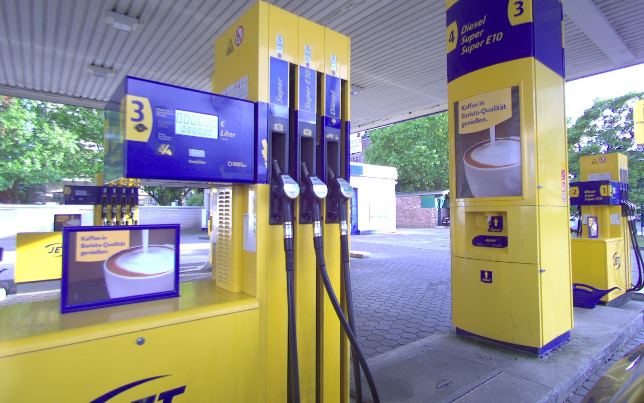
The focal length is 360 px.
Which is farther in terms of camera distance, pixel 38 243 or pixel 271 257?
pixel 271 257

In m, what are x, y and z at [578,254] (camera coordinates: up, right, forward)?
(-0.76, 3.79, 5.29)

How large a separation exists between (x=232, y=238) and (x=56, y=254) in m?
3.38

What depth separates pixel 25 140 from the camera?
102 feet

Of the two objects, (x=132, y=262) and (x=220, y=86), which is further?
(x=132, y=262)

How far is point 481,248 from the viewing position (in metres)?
15.7

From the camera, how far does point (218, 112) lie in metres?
1.40

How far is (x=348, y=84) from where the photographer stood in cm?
194

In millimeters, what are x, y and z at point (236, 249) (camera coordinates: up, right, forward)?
(-1126, -2081, 8761)

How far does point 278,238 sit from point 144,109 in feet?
60.5

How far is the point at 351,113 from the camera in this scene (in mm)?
1918

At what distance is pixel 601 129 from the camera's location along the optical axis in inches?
938

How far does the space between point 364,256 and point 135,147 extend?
10238mm

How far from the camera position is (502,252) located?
14.0 metres

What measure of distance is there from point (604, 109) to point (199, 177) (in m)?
27.9

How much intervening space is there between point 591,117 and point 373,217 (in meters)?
14.9

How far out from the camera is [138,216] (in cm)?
750

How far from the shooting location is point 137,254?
7.53 m

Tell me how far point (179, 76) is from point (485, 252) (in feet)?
47.1

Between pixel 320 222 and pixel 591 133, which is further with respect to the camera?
pixel 591 133

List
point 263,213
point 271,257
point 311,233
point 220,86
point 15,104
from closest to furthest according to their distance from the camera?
1. point 220,86
2. point 311,233
3. point 271,257
4. point 263,213
5. point 15,104

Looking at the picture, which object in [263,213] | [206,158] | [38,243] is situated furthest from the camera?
[263,213]

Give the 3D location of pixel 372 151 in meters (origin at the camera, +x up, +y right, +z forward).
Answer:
(5.47, 5.80, 41.16)
